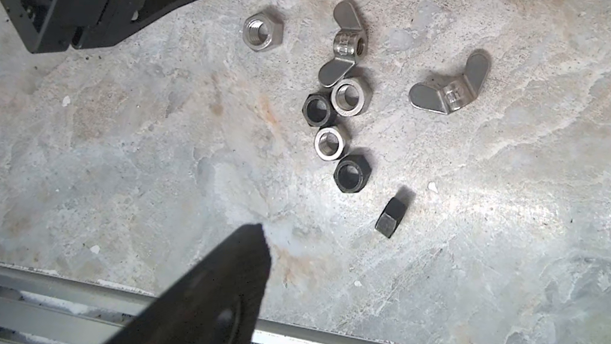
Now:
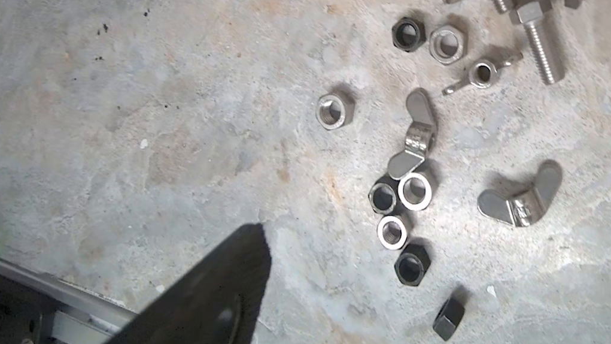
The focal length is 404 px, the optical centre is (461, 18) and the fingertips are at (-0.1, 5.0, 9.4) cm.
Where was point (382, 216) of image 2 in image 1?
[317, 128]
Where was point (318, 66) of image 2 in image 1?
out of view
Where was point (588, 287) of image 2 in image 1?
[524, 166]
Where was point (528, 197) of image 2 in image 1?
[457, 84]
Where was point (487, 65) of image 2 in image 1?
out of view
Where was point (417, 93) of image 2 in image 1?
[344, 4]
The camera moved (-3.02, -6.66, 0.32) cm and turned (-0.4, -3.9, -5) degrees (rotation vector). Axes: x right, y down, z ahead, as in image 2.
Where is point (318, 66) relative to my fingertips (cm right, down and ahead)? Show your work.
Same point in image 1: out of view, so can't triangulate
Depth ≈ 30.4 cm
Right of the camera ≈ -10.7 cm
Down from the camera ≈ 3.4 cm
From the fingertips = (right, down, depth) - fingertips = (-10.7, 3.4, 30.4) - (-0.1, 5.0, 9.4) = (-10.6, -1.6, 21.0) cm
Between the fingers? no
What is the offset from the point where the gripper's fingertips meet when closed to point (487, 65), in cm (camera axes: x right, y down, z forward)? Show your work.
Same point in image 1: out of view, so can't triangulate
Depth ≈ 25.9 cm
Right of the camera ≈ 1.7 cm
Down from the camera ≈ 2.8 cm
From the fingertips = (right, down, depth) - fingertips = (1.7, 2.8, 25.9) - (-0.1, 5.0, 9.4) = (1.8, -2.2, 16.5) cm
Between the fingers? no
